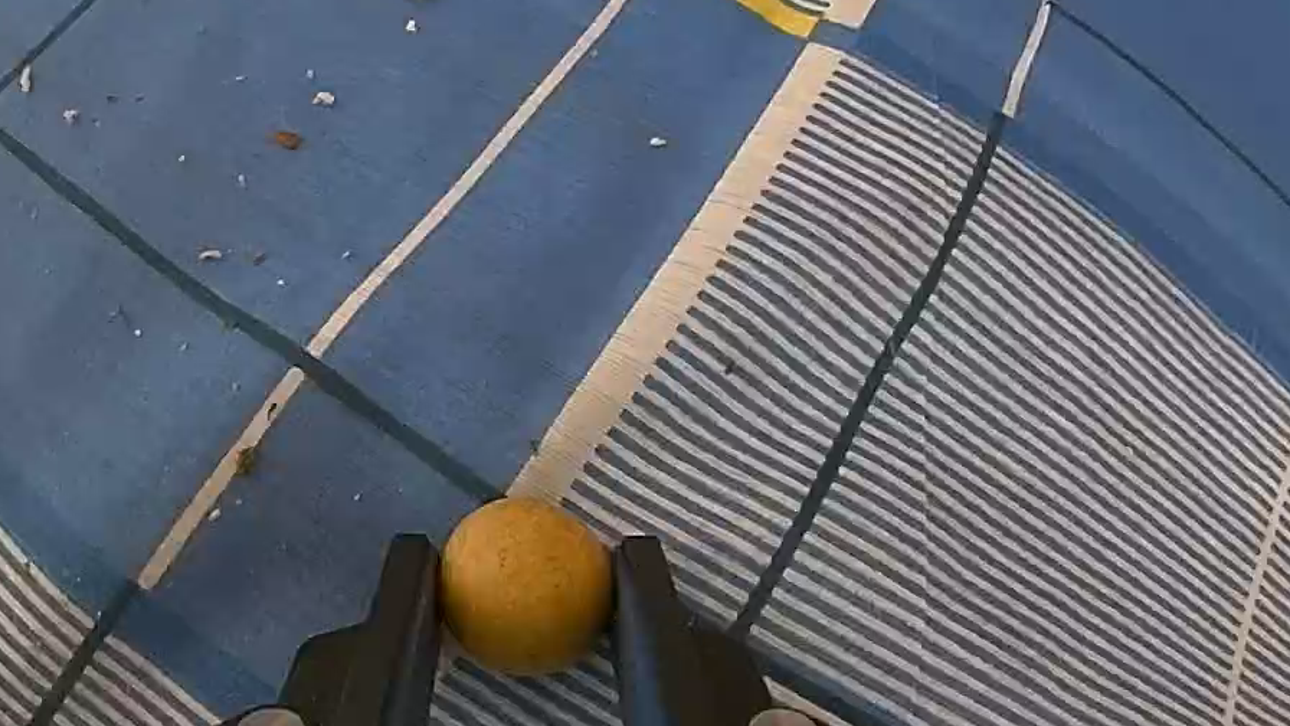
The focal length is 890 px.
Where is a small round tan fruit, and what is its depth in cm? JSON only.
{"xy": [524, 585], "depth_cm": 10.9}
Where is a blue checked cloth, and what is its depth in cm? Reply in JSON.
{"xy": [255, 13], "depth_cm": 16.1}
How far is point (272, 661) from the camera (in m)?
0.118
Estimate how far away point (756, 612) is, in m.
0.122
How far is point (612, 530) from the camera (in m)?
0.127
